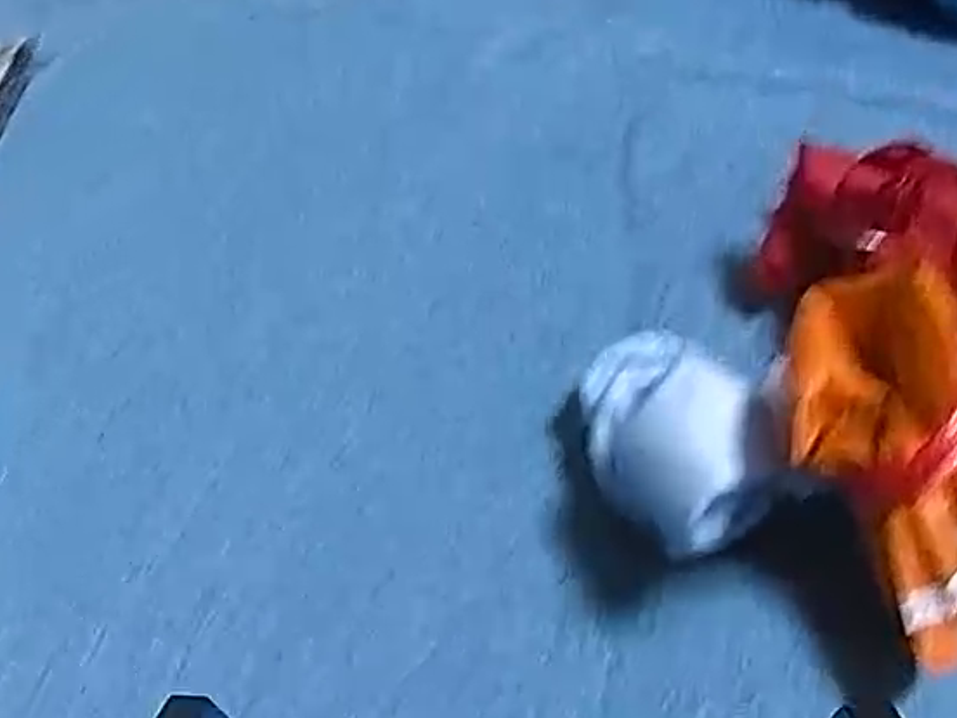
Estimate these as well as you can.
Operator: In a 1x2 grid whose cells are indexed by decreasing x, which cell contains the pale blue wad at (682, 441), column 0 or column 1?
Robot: column 0
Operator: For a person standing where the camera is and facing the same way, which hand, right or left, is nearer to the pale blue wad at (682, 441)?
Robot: right
